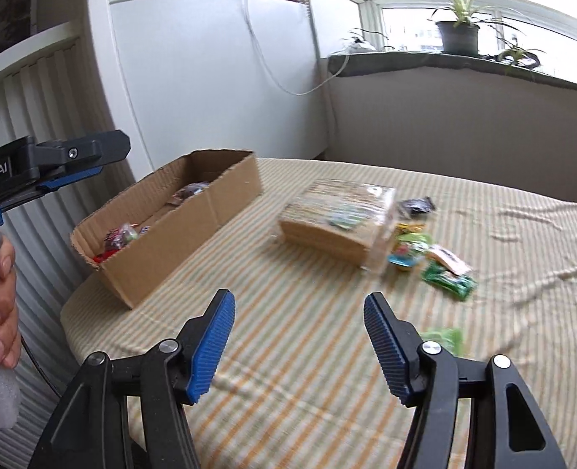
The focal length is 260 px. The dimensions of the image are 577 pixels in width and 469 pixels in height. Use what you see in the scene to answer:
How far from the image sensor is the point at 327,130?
826mm

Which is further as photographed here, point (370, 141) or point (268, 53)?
point (370, 141)

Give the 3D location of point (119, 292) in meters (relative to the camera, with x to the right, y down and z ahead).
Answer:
(-0.166, 0.058, 0.211)

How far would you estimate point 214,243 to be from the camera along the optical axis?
0.961 ft

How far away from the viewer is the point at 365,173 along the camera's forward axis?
36.4 centimetres

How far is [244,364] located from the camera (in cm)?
16.6

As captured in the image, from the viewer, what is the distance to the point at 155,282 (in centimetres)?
24.7

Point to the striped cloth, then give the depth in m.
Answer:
[507,258], 0.185 m

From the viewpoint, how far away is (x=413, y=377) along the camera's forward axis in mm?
63

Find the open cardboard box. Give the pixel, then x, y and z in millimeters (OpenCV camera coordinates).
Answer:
[211,208], at (-90, -31, 293)

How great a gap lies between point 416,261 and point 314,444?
0.512ft

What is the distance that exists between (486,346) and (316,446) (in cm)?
13.2

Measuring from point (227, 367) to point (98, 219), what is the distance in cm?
29.9

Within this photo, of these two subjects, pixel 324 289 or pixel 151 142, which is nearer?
pixel 324 289

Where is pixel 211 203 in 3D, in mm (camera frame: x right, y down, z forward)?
(-90, -36, 291)

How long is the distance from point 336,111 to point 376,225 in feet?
2.23

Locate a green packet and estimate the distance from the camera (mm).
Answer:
(450, 279), 183 mm

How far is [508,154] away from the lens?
502mm

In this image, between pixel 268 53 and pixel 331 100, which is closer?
pixel 268 53

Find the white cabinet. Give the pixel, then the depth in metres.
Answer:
[211,81], 0.428 metres

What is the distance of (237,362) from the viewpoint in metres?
0.17
